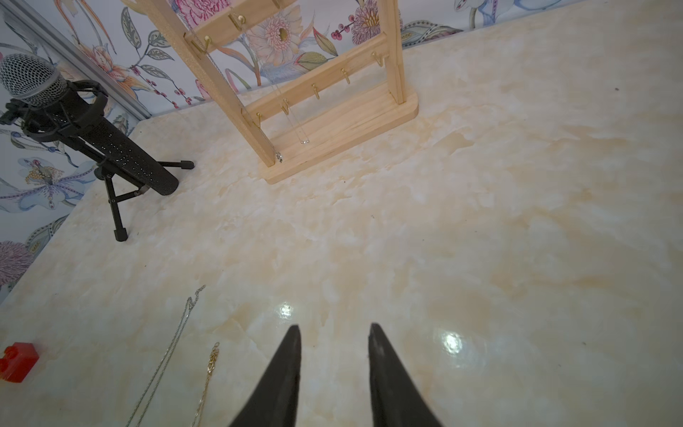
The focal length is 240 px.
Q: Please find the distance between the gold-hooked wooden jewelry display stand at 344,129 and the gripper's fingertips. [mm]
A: 293 millimetres
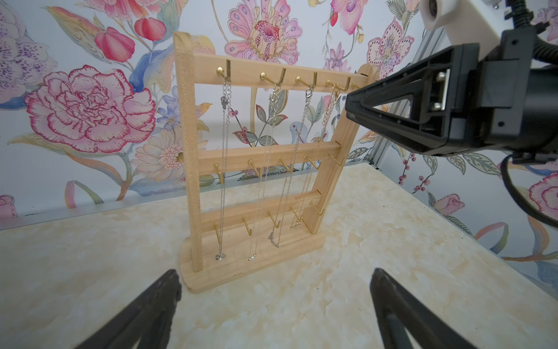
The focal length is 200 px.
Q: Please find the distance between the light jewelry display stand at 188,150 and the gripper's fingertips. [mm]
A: 139 millimetres
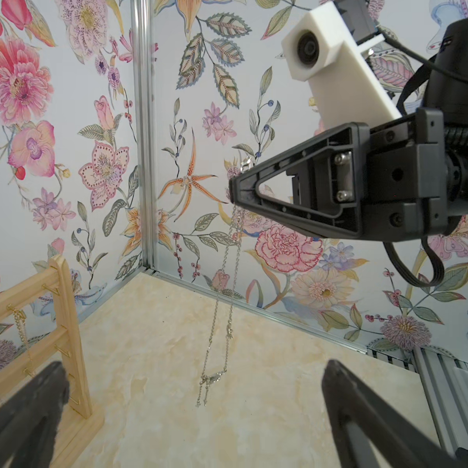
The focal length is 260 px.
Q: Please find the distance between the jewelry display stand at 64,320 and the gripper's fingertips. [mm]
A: 323 millimetres
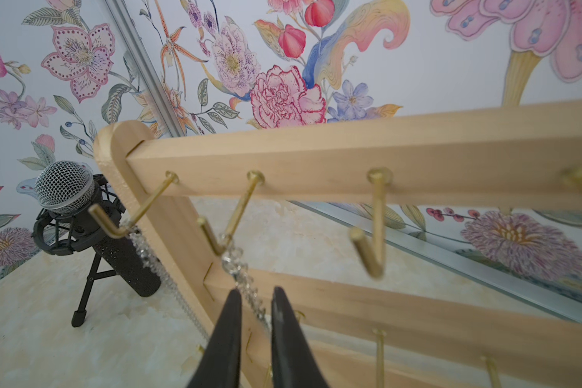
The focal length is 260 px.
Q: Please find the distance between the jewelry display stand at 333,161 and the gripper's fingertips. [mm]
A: 58 millimetres
